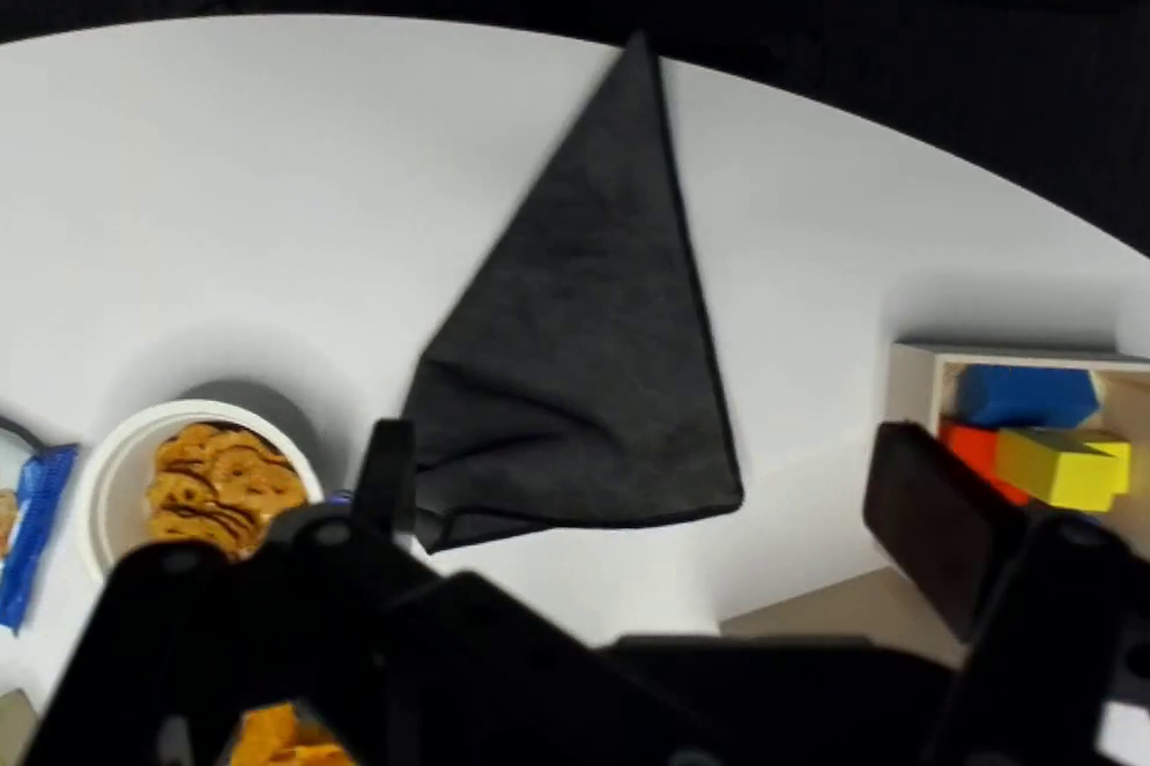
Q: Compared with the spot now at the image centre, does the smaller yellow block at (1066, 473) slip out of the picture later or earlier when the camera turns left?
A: earlier
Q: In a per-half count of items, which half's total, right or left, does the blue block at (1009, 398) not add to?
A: left
